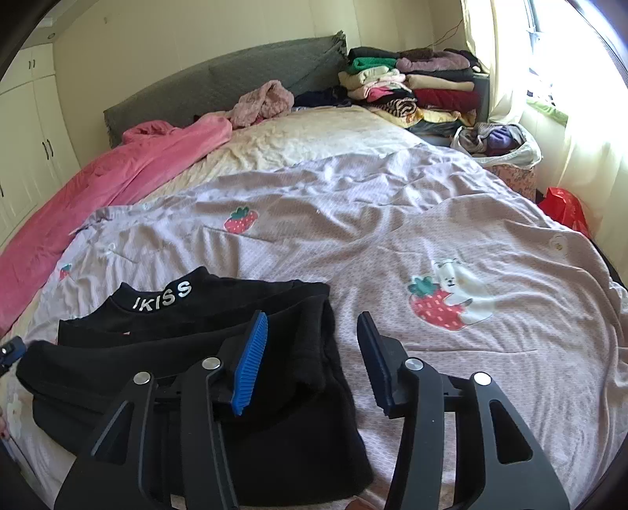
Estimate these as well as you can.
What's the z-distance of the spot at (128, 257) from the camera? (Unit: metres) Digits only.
0.340
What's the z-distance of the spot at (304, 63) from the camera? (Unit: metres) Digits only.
1.381
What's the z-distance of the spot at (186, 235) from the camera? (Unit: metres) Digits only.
0.359
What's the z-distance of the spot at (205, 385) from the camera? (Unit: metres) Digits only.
0.063
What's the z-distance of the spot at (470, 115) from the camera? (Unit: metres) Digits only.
1.130
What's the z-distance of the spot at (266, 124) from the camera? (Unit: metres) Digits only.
1.142
